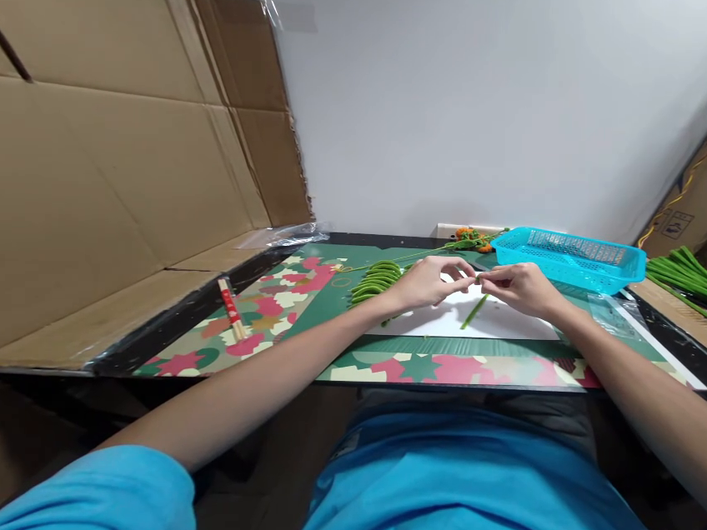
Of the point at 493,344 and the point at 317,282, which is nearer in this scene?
the point at 493,344

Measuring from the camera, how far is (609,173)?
0.467 metres

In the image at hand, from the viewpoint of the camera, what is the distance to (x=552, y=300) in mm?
280

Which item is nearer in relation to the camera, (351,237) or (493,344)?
(493,344)

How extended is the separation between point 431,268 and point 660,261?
0.546 metres

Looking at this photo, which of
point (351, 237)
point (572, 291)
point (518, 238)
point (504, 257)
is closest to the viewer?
point (572, 291)

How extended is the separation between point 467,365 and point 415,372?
61 millimetres

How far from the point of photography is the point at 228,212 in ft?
2.375

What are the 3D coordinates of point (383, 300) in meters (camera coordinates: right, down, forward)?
(0.037, 0.057, 0.334)

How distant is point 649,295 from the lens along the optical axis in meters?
0.346

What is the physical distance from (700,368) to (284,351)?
495 millimetres

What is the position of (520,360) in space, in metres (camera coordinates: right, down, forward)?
(0.197, 0.157, 0.288)

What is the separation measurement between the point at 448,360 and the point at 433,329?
62 millimetres

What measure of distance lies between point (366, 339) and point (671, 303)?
1.699 ft

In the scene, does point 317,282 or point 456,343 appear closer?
point 456,343

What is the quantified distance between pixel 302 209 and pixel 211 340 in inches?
17.63

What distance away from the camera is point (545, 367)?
27.1 centimetres

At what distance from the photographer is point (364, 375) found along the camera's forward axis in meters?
0.316

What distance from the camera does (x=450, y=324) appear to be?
1.205 ft

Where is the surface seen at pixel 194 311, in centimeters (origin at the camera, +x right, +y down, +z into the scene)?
(-20.7, 8.4, 47.9)

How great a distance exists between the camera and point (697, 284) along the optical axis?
0.321 metres

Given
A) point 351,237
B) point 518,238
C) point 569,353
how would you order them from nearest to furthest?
1. point 569,353
2. point 518,238
3. point 351,237

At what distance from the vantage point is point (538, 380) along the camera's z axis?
0.852ft
